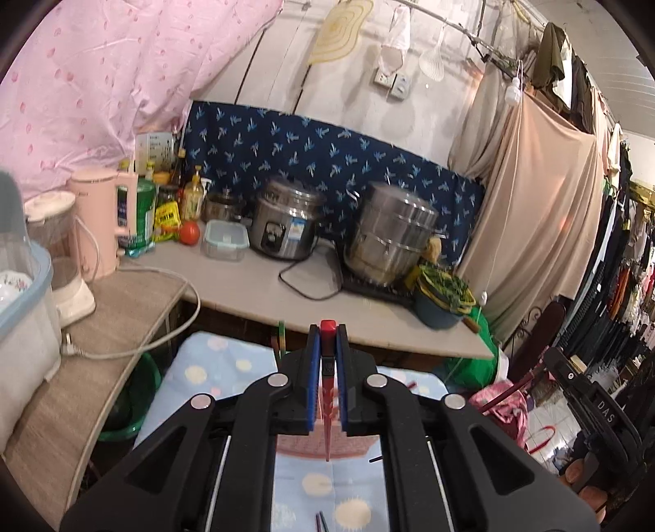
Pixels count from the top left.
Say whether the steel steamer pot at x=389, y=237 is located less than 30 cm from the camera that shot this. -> No
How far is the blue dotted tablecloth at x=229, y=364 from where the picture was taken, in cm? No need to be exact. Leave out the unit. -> 48
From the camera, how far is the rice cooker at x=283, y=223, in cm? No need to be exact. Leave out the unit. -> 80
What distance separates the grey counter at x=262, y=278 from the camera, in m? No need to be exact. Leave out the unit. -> 0.74
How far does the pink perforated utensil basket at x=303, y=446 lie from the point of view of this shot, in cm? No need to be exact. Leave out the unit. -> 32
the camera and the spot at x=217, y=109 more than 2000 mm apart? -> No
